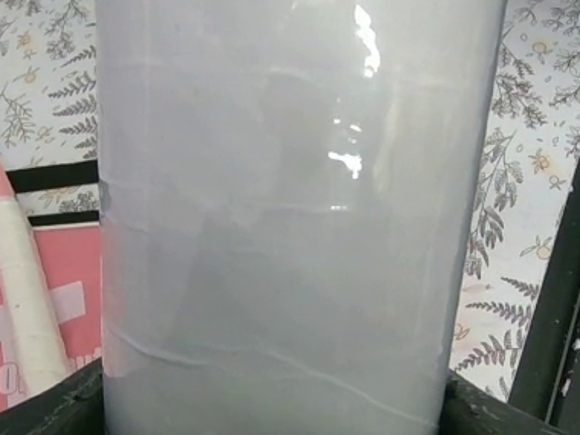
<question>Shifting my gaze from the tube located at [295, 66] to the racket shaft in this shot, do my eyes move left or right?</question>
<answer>left</answer>
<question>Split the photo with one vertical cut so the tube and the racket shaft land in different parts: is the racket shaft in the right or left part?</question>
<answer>left</answer>
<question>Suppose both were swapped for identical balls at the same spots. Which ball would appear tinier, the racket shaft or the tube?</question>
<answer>the racket shaft</answer>
